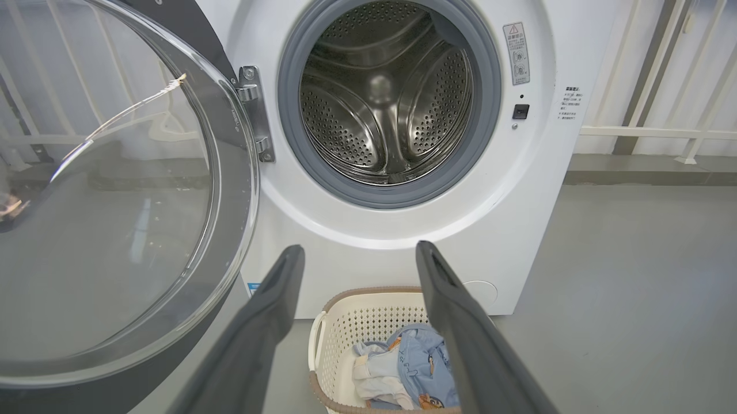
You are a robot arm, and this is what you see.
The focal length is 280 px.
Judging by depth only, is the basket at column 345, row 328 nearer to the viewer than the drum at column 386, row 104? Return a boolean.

false

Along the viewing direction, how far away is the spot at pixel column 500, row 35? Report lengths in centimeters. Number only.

37.2

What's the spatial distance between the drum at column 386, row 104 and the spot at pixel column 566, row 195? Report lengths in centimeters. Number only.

104.4

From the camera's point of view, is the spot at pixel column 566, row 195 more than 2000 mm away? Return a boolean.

false

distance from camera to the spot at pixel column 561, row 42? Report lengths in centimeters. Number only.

36.3

